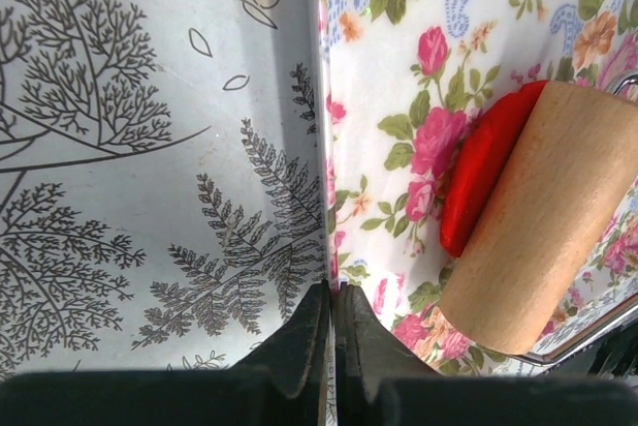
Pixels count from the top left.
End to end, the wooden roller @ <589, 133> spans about 3.8 inches.
